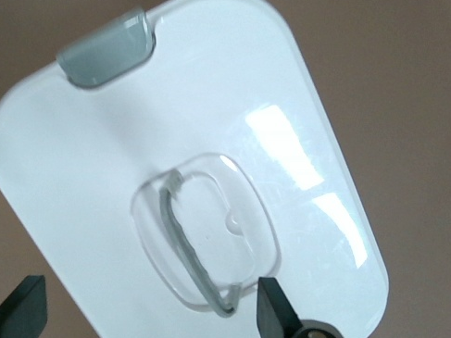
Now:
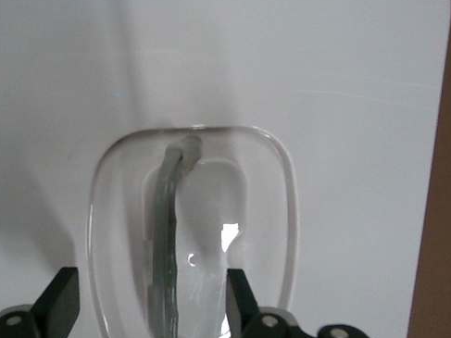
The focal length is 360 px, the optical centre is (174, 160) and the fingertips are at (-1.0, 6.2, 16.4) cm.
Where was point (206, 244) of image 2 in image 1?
[213, 225]
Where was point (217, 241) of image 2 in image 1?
[217, 221]
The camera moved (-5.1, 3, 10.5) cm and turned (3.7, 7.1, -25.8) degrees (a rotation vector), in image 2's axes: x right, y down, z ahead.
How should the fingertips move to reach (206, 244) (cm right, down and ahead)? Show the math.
Match in image 1: (213, 225)
Lens distortion: small
Corrected for the turn = (213, 225) rotated by (-3.7, -7.1, 25.8) degrees = (132, 249)
Parallax in x = 132 - 206 = -74 px
Pixels from centre = 132 - 174 = -42 px
Depth = (focal length * move right - pixels from centre * move ahead) / parallax = (360 * (-5.1) - (-42) * 10.5) / (-74) = (-1836 - (-441)) / (-74) = -1395 / (-74) = 18.9 cm
Right of the camera = (x - centre x) * depth / focal length = (206 - 174) * 18.9 / 360 = 1.7 cm
Down from the camera = (y - centre y) * depth / focal length = (244 - 160) * 18.9 / 360 = 4.4 cm
Offset = (right, down, depth) - fingertips = (1.7, 4.4, 18.9) - (-1.0, 6.2, 16.4) = (2.7, -1.8, 2.5) cm
Between the fingers? no
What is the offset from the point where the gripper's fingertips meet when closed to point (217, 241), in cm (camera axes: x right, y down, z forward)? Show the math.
Match in image 1: (217, 221)
Lens distortion: small
Corrected for the turn = (217, 221) rotated by (-3.7, -7.1, 25.8) degrees = (138, 247)
Parallax in x = 138 - 217 = -79 px
Pixels from centre = 138 - 174 = -36 px
Depth = (focal length * move right - pixels from centre * move ahead) / parallax = (360 * (-5.1) - (-36) * 10.5) / (-79) = (-1836 - (-378)) / (-79) = -1458 / (-79) = 18.5 cm
Right of the camera = (x - centre x) * depth / focal length = (217 - 174) * 18.5 / 360 = 2.2 cm
Down from the camera = (y - centre y) * depth / focal length = (241 - 160) * 18.5 / 360 = 4.2 cm
Offset = (right, down, depth) - fingertips = (2.2, 4.2, 18.5) - (-1.0, 6.2, 16.4) = (3.2, -2.0, 2.1) cm
Between the fingers? no
